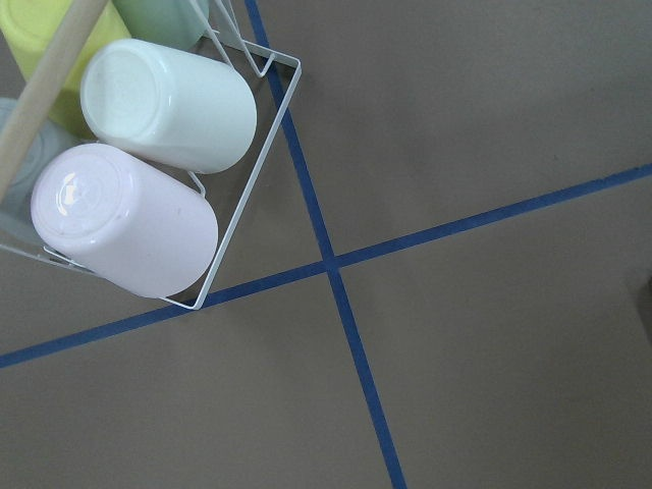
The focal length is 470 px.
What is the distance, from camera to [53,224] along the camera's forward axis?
0.726ft

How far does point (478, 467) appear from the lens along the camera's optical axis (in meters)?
0.352

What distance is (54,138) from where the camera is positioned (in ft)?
0.814

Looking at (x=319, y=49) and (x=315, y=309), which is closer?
(x=315, y=309)

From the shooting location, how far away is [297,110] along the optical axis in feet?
1.344

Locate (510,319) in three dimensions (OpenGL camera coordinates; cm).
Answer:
(14.5, -5.7, -37.2)

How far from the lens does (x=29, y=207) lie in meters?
0.245

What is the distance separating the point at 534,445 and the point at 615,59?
0.332 metres

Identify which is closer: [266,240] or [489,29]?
[266,240]

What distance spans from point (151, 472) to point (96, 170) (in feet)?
0.804

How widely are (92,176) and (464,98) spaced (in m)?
0.308

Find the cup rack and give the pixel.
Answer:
(198,184)

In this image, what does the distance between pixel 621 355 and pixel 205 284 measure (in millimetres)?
327

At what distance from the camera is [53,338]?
0.377 meters

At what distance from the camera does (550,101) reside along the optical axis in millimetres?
405

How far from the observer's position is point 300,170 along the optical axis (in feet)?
1.309

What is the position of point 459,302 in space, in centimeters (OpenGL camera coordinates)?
(10.6, -4.3, -37.5)

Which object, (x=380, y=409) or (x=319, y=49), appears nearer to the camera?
(x=380, y=409)
